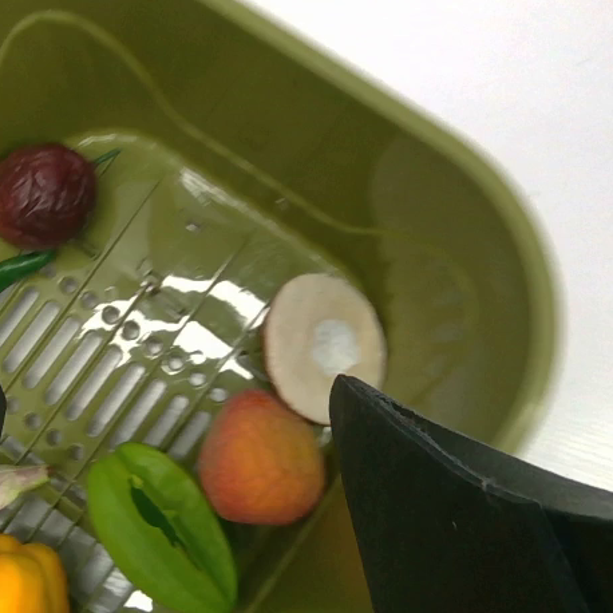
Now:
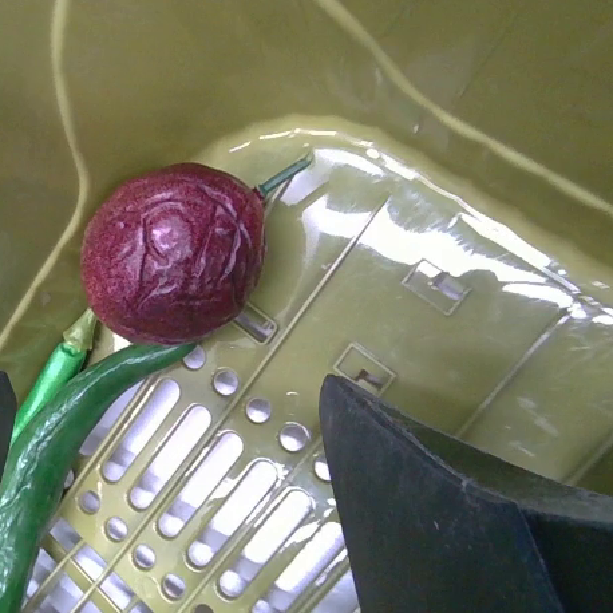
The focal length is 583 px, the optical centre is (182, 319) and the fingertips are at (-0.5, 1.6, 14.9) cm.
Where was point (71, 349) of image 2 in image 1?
out of view
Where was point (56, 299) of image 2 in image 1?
out of view
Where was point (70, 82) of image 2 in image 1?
[0, 86]
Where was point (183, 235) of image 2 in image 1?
[53, 177]
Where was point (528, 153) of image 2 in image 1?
[225, 145]
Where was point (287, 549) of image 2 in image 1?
[107, 385]
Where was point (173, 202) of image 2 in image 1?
[48, 158]
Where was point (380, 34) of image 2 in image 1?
[160, 82]
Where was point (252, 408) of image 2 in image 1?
[85, 299]
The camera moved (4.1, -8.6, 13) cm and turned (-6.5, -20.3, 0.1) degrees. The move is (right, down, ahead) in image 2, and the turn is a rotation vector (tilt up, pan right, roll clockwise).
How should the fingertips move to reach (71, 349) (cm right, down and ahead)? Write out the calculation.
Match in image 1: out of view, so can't triangulate
Depth by eye: about 23.1 cm
Right of the camera = (x - centre x) * depth / focal length = (71 - 182) * 23.1 / 583 = -4.4 cm
Down from the camera = (y - centre y) * depth / focal length = (349 - 319) * 23.1 / 583 = 1.2 cm
From the fingertips = (right, down, depth) - fingertips = (-4.4, 1.2, 23.1) - (-0.5, 1.6, 14.9) = (-3.9, -0.4, 8.2) cm
Would closing now pinch that exact spot? no
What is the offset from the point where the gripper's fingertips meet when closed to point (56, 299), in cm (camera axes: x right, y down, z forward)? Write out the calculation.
Match in image 1: out of view, so can't triangulate
Depth by eye: about 21.6 cm
Right of the camera = (x - centre x) * depth / focal length = (56 - 182) * 21.6 / 583 = -4.7 cm
Down from the camera = (y - centre y) * depth / focal length = (299 - 319) * 21.6 / 583 = -0.7 cm
From the fingertips = (right, down, depth) - fingertips = (-4.7, -0.7, 21.6) - (-0.5, 1.6, 14.9) = (-4.2, -2.3, 6.7) cm
Would closing now pinch that exact spot? no
